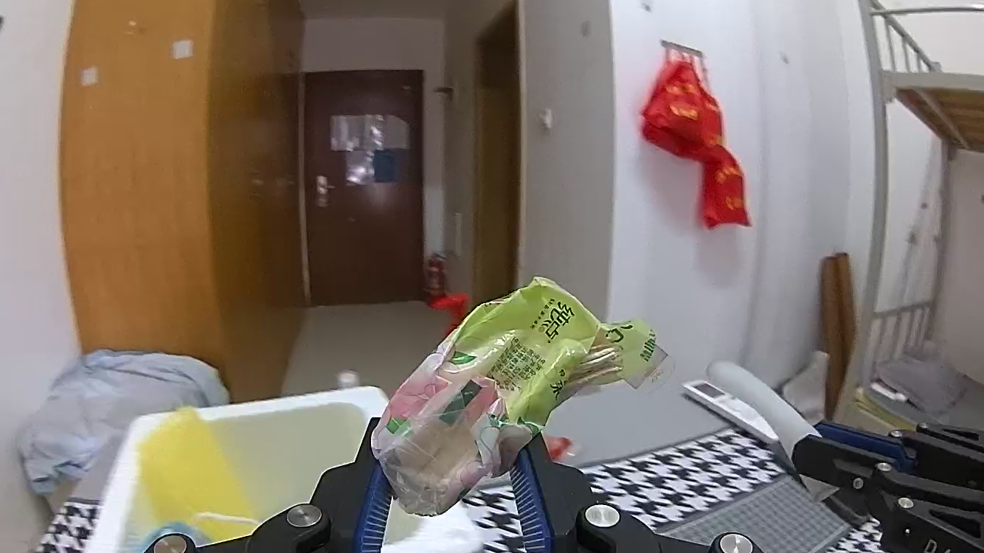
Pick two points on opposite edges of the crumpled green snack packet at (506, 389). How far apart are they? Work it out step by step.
Real span ≈ 3.4 cm
Opposite edges: (461, 321), (535, 432)
Span in the image = √((535 - 461)² + (432 - 321)²) = 133 px
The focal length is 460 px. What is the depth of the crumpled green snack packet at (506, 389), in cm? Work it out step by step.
Depth = focal length × real span / span in the image = 460 × 3.4 / 133 = 11.8 cm
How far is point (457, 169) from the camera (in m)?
3.301
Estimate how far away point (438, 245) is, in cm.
399.9
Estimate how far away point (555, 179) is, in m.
1.780
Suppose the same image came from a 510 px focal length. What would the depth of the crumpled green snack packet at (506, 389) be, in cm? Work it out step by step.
Depth = focal length × real span / span in the image = 510 × 3.4 / 133 = 13.0 cm
